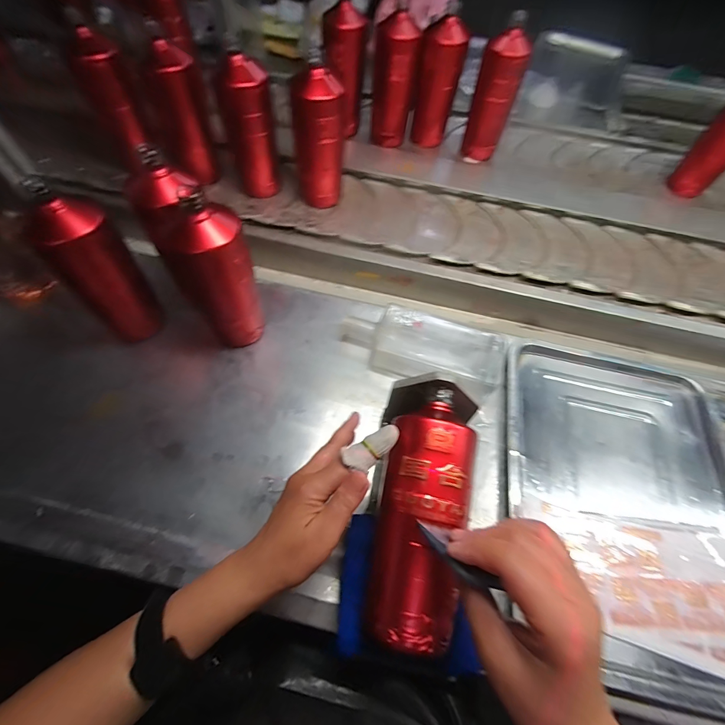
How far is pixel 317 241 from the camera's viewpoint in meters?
0.59

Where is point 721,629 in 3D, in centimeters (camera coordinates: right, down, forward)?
(37.0, 27.5, 35.7)

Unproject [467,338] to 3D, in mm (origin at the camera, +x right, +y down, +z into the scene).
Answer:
(145, -33, 476)

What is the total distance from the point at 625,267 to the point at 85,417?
857 millimetres

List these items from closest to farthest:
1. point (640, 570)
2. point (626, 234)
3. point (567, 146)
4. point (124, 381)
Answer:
1. point (640, 570)
2. point (124, 381)
3. point (626, 234)
4. point (567, 146)

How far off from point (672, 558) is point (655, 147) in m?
0.85

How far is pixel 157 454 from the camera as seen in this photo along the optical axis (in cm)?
41.5

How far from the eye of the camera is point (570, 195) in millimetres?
698

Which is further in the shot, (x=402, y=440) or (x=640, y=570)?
(x=640, y=570)

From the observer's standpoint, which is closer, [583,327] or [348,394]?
[348,394]

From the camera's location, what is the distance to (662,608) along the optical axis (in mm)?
363

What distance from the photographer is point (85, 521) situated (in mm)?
377

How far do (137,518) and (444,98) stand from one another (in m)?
0.87

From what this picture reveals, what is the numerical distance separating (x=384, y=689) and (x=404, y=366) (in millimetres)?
351

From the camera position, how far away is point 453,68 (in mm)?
650

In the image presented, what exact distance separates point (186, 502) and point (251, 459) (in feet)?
0.26

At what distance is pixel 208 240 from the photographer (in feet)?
1.22

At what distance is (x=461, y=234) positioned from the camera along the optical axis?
61.5 cm

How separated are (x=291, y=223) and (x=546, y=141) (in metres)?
0.63

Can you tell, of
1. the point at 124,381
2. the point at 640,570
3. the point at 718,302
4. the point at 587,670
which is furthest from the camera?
the point at 718,302

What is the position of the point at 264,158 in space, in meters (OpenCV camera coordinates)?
(-0.172, -0.359, 0.608)

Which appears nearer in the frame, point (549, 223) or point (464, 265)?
point (464, 265)

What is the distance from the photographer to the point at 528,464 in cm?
43.3
